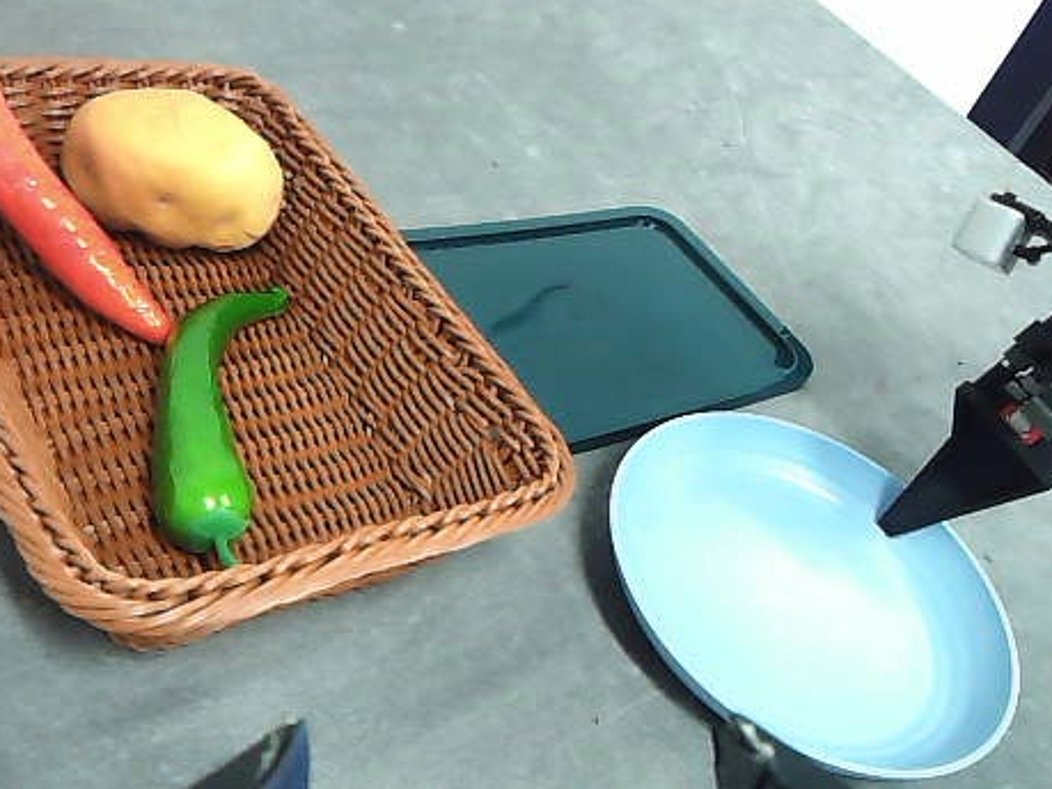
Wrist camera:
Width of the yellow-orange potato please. For the yellow-orange potato, the width is 64 millimetres.
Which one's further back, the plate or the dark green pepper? Of the plate and the dark green pepper, the one farther from the camera is the plate.
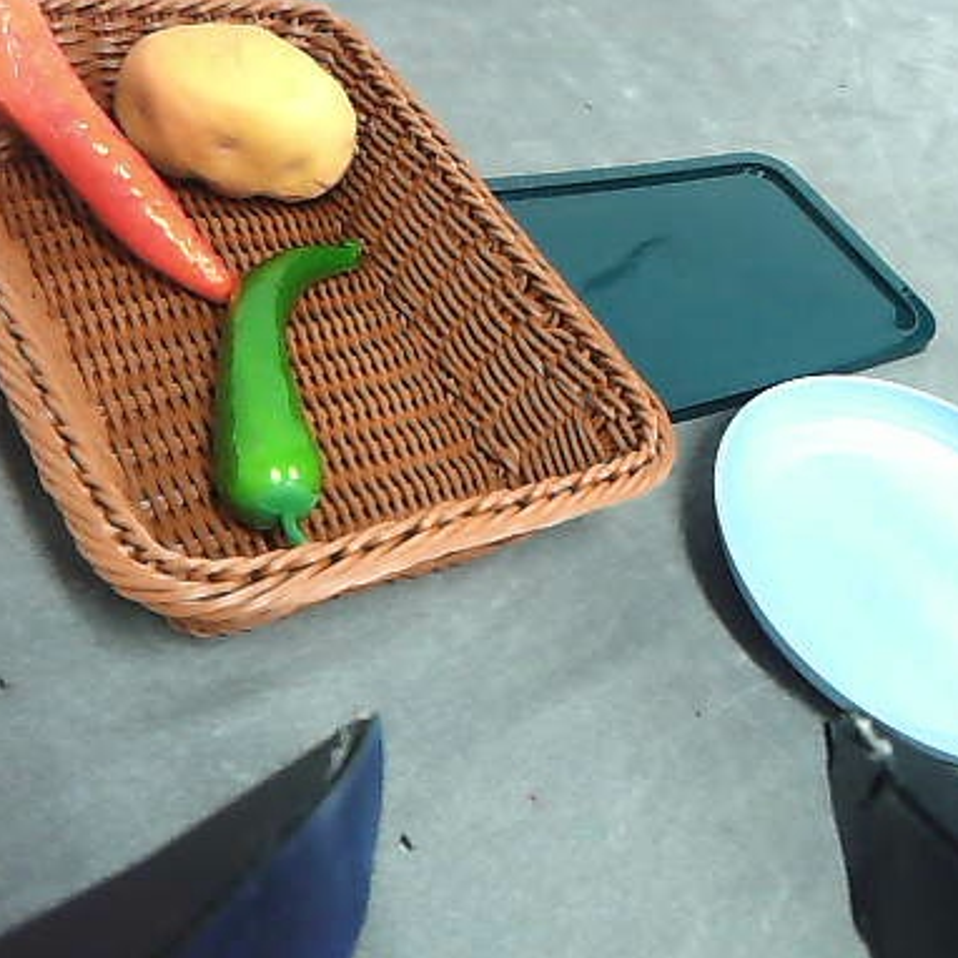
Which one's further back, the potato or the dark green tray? Of the potato and the dark green tray, the one farther from the camera is the dark green tray.
